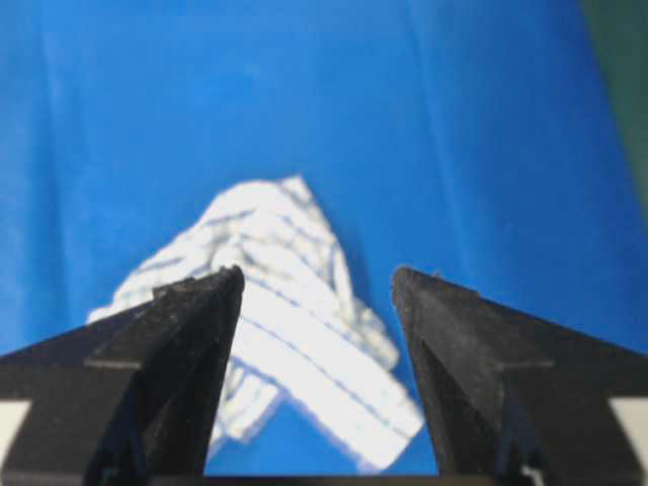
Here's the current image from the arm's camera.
Locate the towel with one point.
Answer: x=295, y=304
What is the distance between the camera and the point at x=266, y=213? Spell it out.
Answer: forty-seven centimetres
